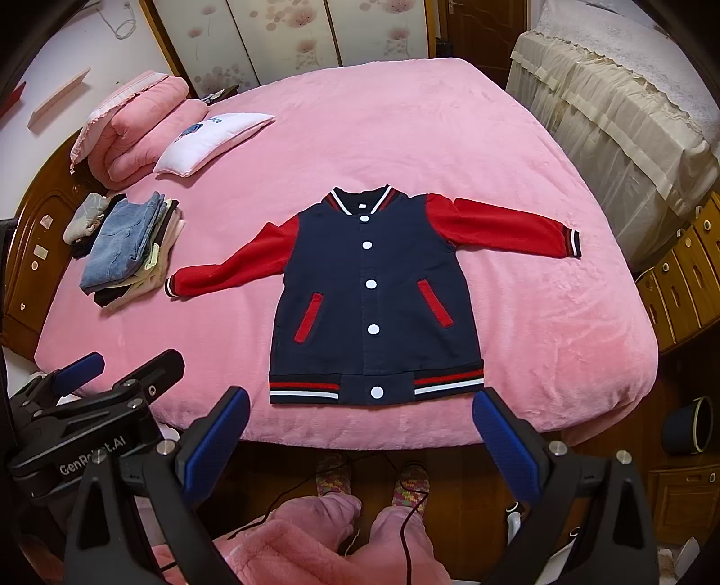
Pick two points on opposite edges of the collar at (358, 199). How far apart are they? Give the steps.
Actual size ≈ 13.6 cm
Endpoints: (327, 201), (393, 198)
Size in the image = √((393 - 327)² + (201 - 198)²) = 66 px
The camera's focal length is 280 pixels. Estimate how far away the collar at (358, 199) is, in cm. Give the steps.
Distance from the camera = focal length × actual size / size in the image = 280 × 13.6 / 66 = 57.7 cm
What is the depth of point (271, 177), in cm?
65.3
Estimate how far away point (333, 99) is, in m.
0.85
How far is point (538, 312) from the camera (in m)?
0.38
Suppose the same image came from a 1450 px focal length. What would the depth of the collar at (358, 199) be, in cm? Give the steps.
Distance from the camera = focal length × actual size / size in the image = 1450 × 13.6 / 66 = 298.8 cm
